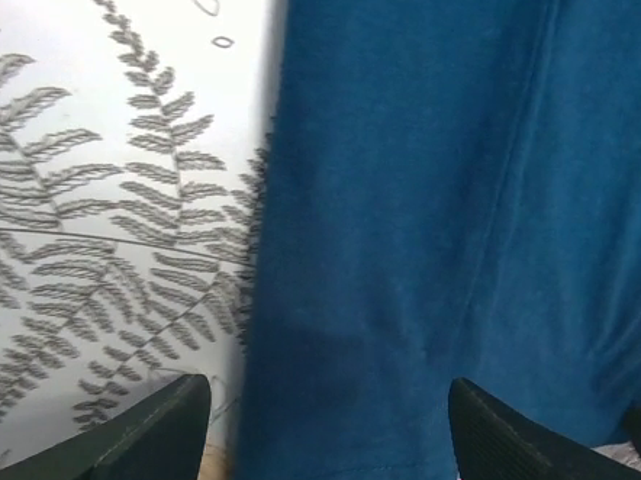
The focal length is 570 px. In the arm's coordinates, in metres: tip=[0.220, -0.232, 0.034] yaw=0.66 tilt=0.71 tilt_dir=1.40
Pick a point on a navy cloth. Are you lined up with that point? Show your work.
Navy cloth: pixel (515, 148)
Where the gripper would land if it went straight down: (296, 367)
Offset right in the picture ≈ 0.072 m
Offset up in the picture ≈ 0.055 m
Picture right, in the arm's axes = (cos(yaw), sin(yaw)) = (cos(0.66), sin(0.66)) = (0.790, 0.613)
Picture up, in the arm's axes = (-sin(yaw), cos(yaw)) = (-0.613, 0.790)
Move = offset right × picture right + offset up × picture up = 0.072 × (0.790, 0.613) + 0.055 × (-0.613, 0.790) = (0.023, 0.088) m
Target = tip + move = (0.220, -0.232) + (0.023, 0.088) = (0.243, -0.144) m
Distance to move = √(0.023² + 0.088²) = 0.091 m
Lined up (within 0.02 m)? 0.091 ≥ 0.02, so no
